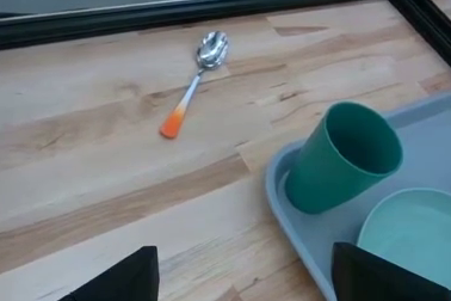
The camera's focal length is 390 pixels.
[request] gripper aperture needed for the cup near column 354, row 134?
[A] 71 mm [B] 47 mm
[reply] A
[request] What distance is the plate near column 428, row 232 from the camera at?
[A] 199 mm [B] 644 mm [C] 435 mm [D] 294 mm
[reply] C
[request] How long does the cup near column 354, row 134 measure from end to end?
[A] 75 mm [B] 111 mm
[reply] B
[request] When you look at this picture and think about how far things are from the camera, which would you say is nearer, the cup near column 354, row 134 or the spoon near column 211, row 51?
[A] the cup [B] the spoon
[reply] A
[request] Distance between the spoon near column 211, row 51 and the cup near column 354, row 134 please
[A] 451 mm [B] 200 mm [C] 300 mm [D] 677 mm
[reply] B
